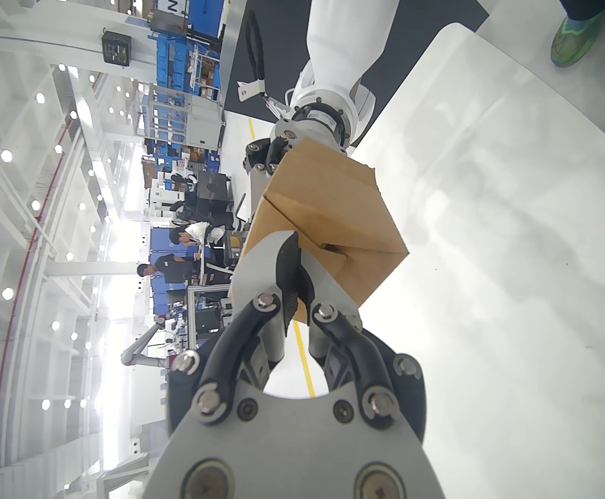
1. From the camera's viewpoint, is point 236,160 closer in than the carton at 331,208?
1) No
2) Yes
1) No
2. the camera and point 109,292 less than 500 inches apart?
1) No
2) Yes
2) Yes
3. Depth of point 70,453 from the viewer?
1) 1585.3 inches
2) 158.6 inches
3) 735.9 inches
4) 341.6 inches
2) 158.6 inches
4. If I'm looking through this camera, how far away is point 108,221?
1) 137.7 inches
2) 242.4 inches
2) 242.4 inches
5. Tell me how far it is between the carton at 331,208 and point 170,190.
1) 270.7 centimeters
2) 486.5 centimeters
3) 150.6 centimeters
2) 486.5 centimeters
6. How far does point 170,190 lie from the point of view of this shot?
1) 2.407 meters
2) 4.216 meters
2) 4.216 meters
